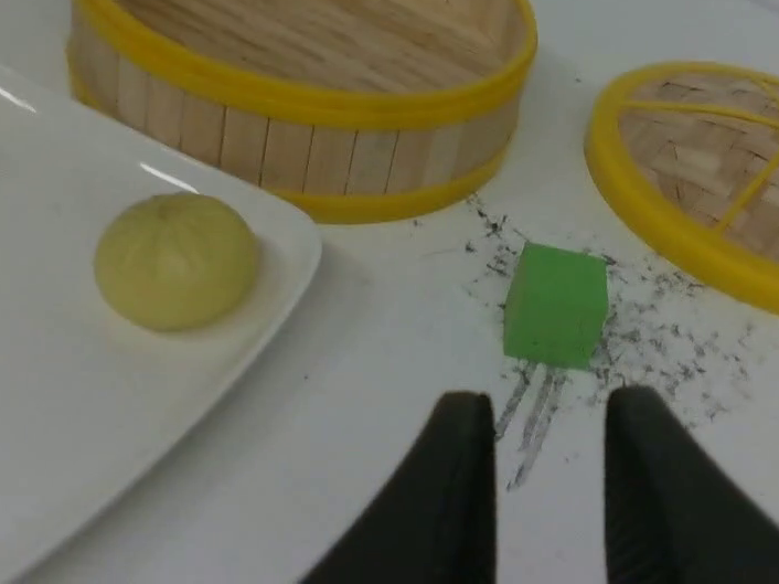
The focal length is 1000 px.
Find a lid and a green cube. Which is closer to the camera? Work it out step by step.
Lid: at (768, 188), depth ≈ 50.2 cm
Green cube: at (557, 298), depth ≈ 39.0 cm
Comparison: 39.0 < 50.2
Answer: green cube
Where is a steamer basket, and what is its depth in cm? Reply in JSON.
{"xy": [302, 39], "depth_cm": 51.5}
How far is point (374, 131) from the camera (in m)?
0.420
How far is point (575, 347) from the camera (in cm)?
40.0
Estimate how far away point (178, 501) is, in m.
0.317
